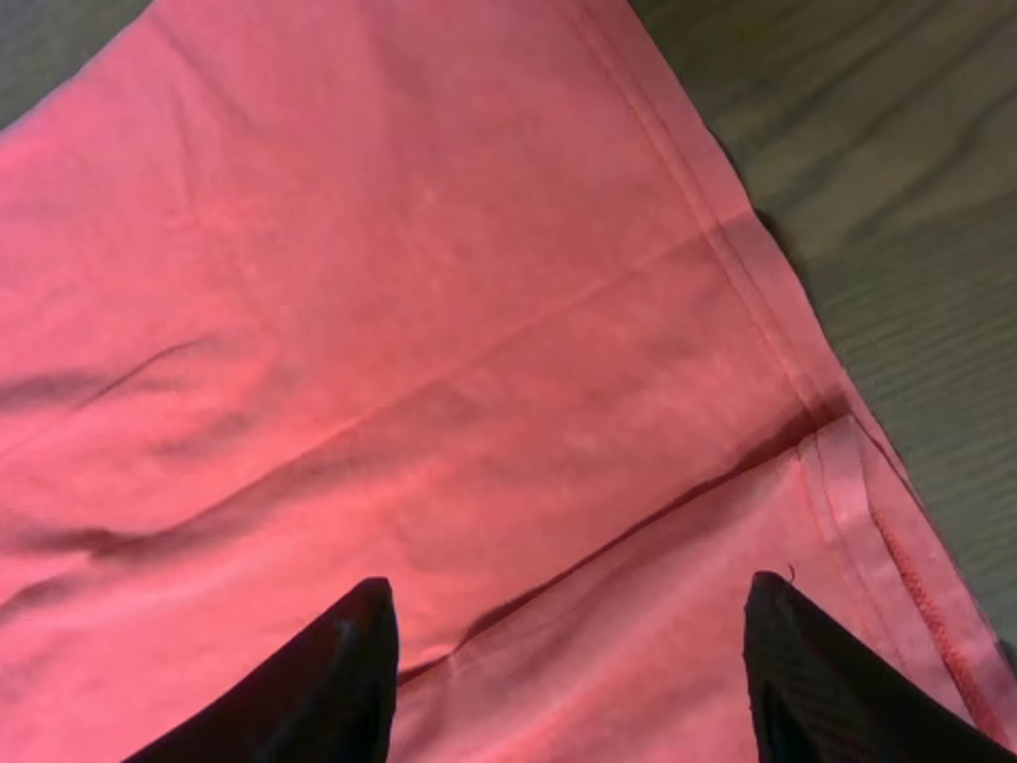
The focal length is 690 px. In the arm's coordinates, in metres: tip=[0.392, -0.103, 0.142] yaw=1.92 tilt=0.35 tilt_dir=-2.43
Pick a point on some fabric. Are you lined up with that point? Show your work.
Fabric: pixel (352, 316)
Spot straight below the gripper: (623, 432)
Error right in the image ~ -0.100 m
Error up in the image ~ 0.041 m
Image right, in the arm's axes = (cos(yaw), sin(yaw)) = (cos(1.92), sin(1.92)) = (-0.342, 0.940)
Image up, in the arm's axes = (-sin(yaw), cos(yaw)) = (-0.940, -0.342)
Move = error right * image right + error up * image up = -0.100 * (-0.342, 0.940) + 0.041 * (-0.940, -0.342) = (-0.004, -0.108) m
Target = tip + move = (0.392, -0.103) + (-0.004, -0.108) = (0.388, -0.211) m
Distance to move = sqrt((-0.004)**2 + (-0.108)**2) = 0.108 m
Lined up (within 0.02 m)? 0.108 >= 0.02, so no
